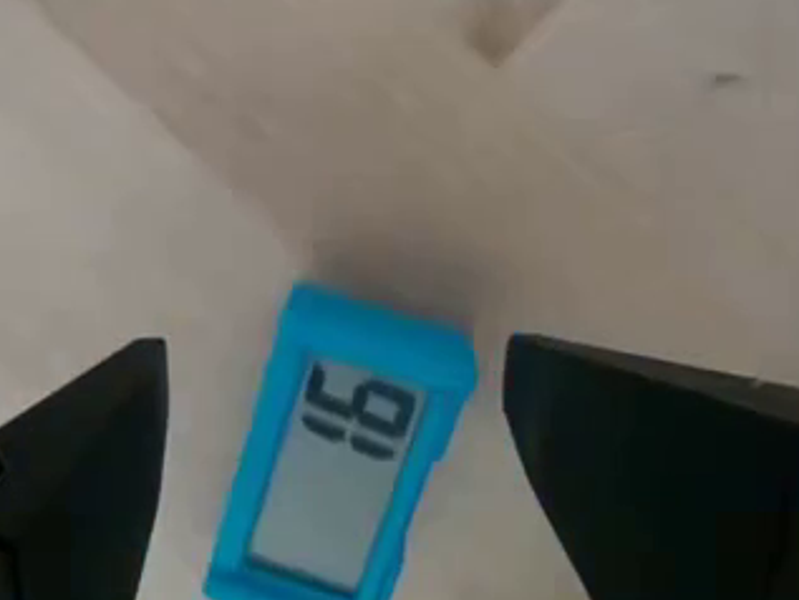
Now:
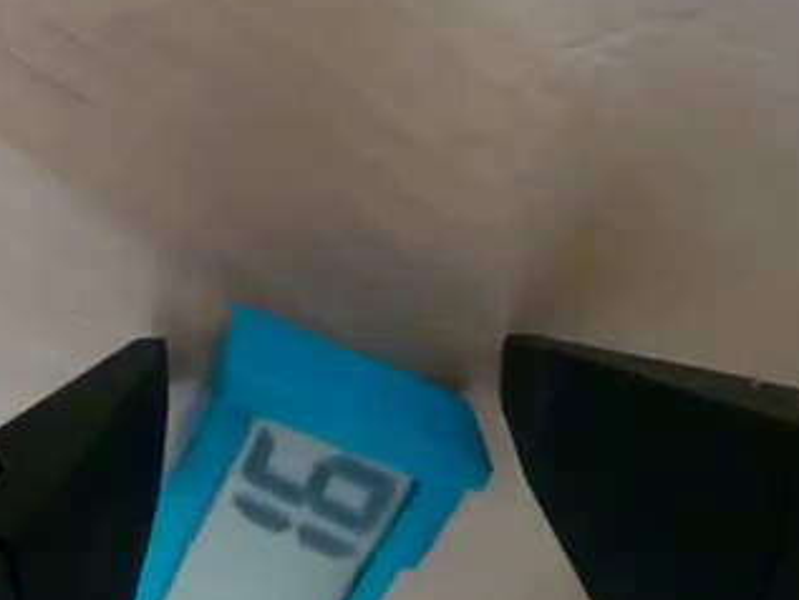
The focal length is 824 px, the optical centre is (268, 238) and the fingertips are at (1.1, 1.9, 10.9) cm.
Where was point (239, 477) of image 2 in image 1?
[304, 402]
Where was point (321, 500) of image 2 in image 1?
[364, 414]
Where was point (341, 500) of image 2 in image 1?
[378, 413]
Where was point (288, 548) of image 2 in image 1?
[346, 454]
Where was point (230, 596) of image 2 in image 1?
[310, 496]
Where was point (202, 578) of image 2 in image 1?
[288, 484]
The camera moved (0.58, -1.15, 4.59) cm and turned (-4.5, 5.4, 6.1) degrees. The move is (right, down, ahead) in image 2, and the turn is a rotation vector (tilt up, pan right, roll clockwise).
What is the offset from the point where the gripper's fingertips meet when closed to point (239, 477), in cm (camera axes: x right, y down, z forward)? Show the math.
In image 1: (304, 402)
Lens distortion: small
Without the rotation = (304, 402) rotated by (4.5, -5.4, -6.1) degrees = (240, 335)
Disparity in y = 335 - 477 = -142 px
Pixels from centre = 335 - 238 = 97 px
Depth = (focal length * move down - pixels from centre * move ahead) / disparity = (824 * (-1.15) - 97 * 4.59) / (-142) = (-947.6 - 445.23) / (-142) = -1392.83 / (-142) = 9.8 cm
Right of the camera = (x - centre x) * depth / focal length = (239 - 268) * 9.8 / 824 = -0.3 cm
Down from the camera = (y - centre y) * depth / focal length = (477 - 238) * 9.8 / 824 = 2.8 cm
From the fingertips = (right, down, depth) - fingertips = (-0.3, 2.8, 9.8) - (1.1, 1.9, 10.9) = (-1.4, 0.9, -1.1) cm
If I closed now, would that point be between the fingertips? yes
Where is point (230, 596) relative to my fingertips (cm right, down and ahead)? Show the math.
In image 1: (310, 496)
Lens distortion: small
Without the rotation = (310, 496) rotated by (4.5, -5.4, -6.1) degrees = (256, 425)
Disparity in y = 425 - 596 = -171 px
Pixels from centre = 425 - 238 = 187 px
Depth = (focal length * move down - pixels from centre * move ahead) / disparity = (824 * (-1.15) - 187 * 4.59) / (-171) = (-947.6 - 858.33) / (-171) = -1805.93 / (-171) = 10.6 cm
Right of the camera = (x - centre x) * depth / focal length = (230 - 268) * 10.6 / 824 = -0.5 cm
Down from the camera = (y - centre y) * depth / focal length = (596 - 238) * 10.6 / 824 = 4.6 cm
From the fingertips = (right, down, depth) - fingertips = (-0.5, 4.6, 10.6) - (1.1, 1.9, 10.9) = (-1.6, 2.7, -0.3) cm
If I closed now, would that point be between the fingertips? no
